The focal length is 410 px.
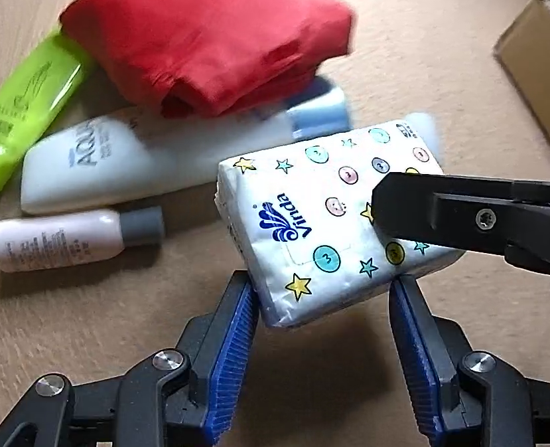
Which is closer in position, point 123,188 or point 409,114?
point 123,188

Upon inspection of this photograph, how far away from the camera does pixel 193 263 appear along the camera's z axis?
164mm

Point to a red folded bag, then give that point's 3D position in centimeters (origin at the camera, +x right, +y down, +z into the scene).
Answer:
(209, 34), at (-2.6, -6.9, 14.0)

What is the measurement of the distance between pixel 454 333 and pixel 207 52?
11.9 centimetres

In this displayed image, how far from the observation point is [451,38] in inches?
9.82

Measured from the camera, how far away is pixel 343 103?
0.168 meters

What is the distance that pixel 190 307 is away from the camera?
15.7 cm

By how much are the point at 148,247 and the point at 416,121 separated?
0.141 m

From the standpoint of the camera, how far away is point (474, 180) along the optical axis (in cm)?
9.1

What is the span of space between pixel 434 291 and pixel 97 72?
19.8 centimetres

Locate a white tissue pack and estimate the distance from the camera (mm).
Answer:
[322, 200], 121 mm

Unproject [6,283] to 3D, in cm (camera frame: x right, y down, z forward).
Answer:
(-11.3, 2.8, 14.4)

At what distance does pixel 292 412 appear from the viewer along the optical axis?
0.149 m

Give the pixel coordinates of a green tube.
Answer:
(4, 127)

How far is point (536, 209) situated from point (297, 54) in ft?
0.355

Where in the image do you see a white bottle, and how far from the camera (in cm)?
(123, 167), 14.3 cm

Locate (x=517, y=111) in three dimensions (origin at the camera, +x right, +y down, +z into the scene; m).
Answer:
(0.164, -0.073, 0.235)

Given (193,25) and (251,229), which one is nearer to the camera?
(251,229)

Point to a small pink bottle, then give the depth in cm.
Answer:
(70, 240), 14.0 cm

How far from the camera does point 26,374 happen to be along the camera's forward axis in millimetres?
133

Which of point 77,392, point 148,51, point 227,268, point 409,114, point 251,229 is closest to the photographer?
point 77,392

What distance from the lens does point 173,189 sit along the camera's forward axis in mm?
154
